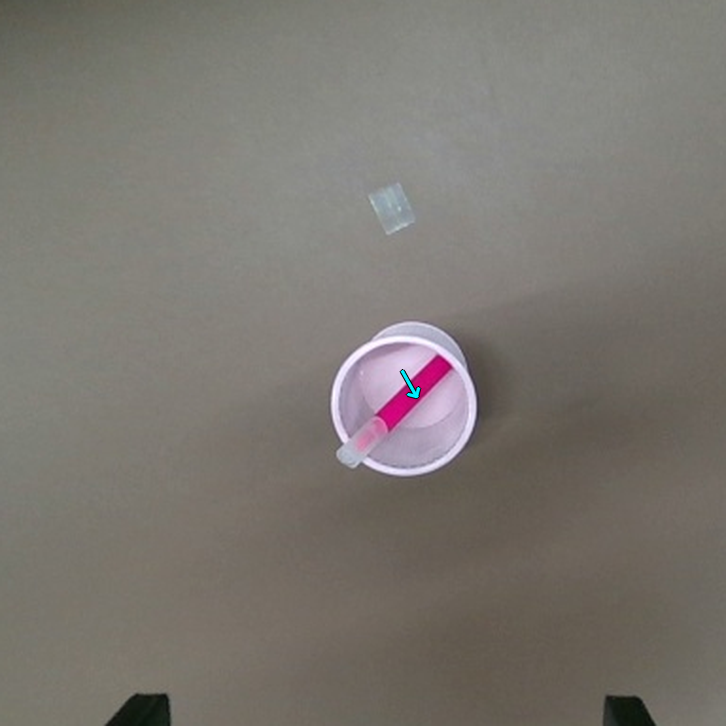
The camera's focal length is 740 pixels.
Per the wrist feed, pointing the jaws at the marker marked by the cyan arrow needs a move up.
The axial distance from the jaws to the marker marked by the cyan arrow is 32.9 centimetres.
